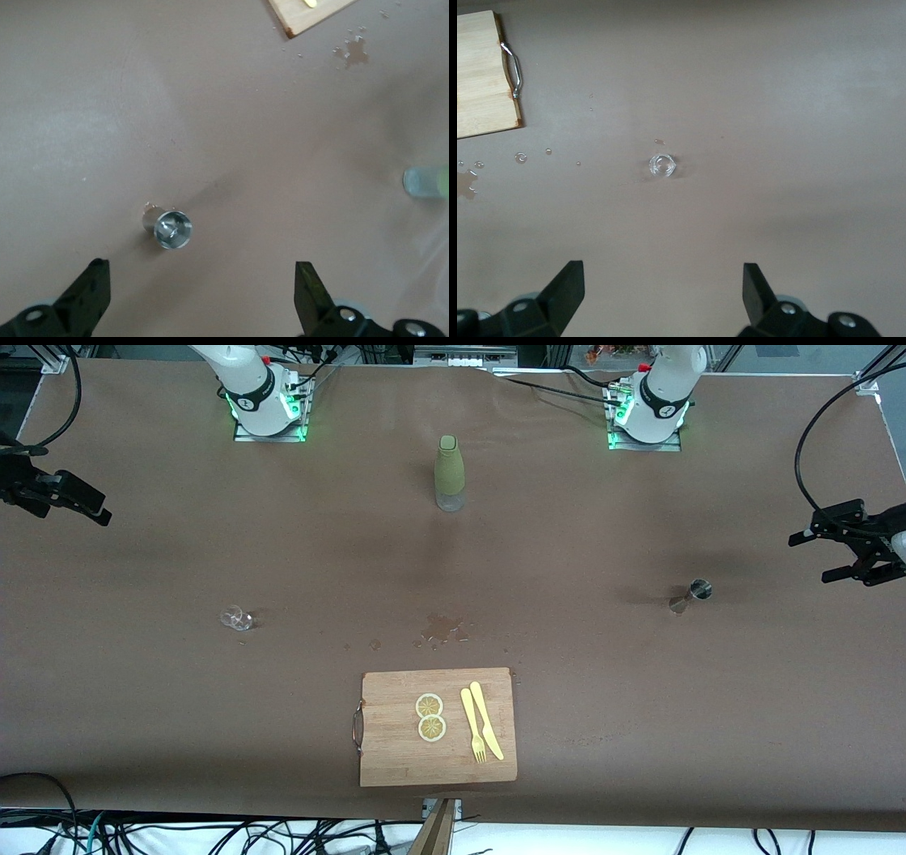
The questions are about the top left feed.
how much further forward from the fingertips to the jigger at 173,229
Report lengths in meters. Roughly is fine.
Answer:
Looking down the gripper's axis, the fingertips are behind the jigger at 173,229 by 0.24 m.
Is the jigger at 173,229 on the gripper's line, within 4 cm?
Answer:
No.
